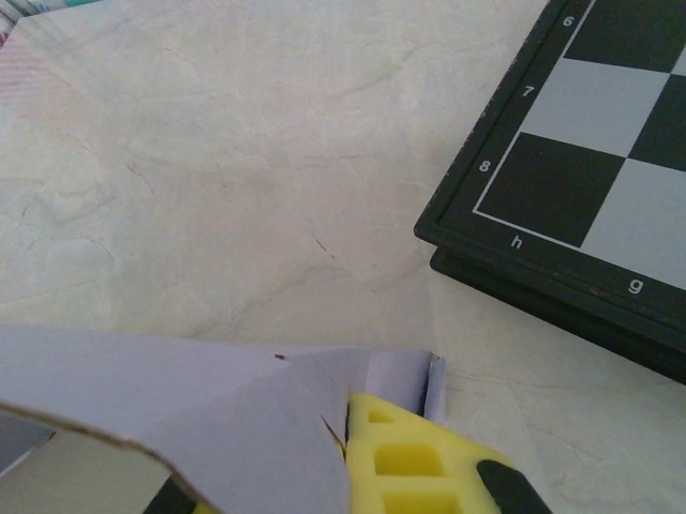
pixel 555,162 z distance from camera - 163 mm
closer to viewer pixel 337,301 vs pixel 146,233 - pixel 337,301
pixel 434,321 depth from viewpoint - 198 mm
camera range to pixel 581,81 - 171 mm
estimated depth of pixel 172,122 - 332 mm
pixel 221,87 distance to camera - 325 mm
